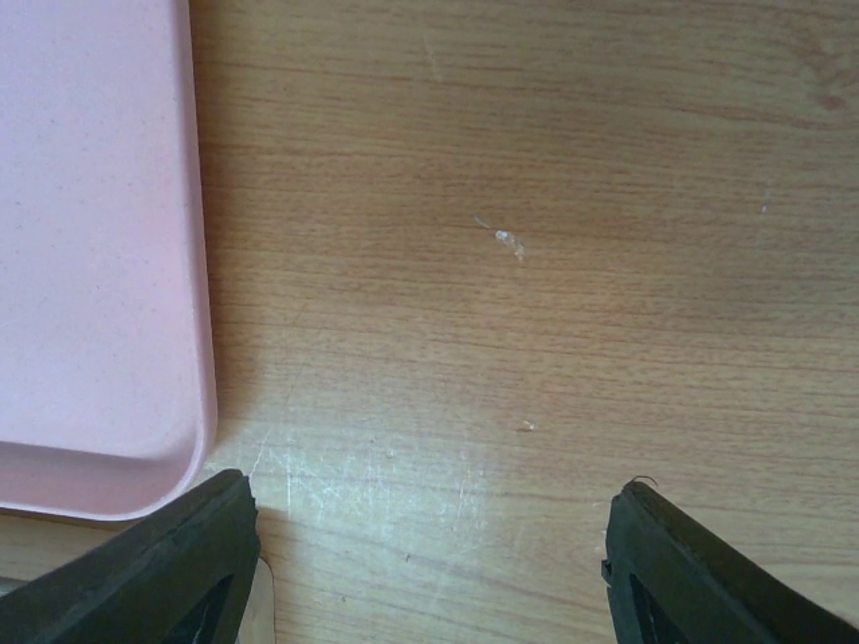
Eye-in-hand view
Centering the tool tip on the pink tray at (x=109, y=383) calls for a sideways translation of 88 millimetres to the left.
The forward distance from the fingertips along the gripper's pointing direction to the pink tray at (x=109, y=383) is 47 millimetres.
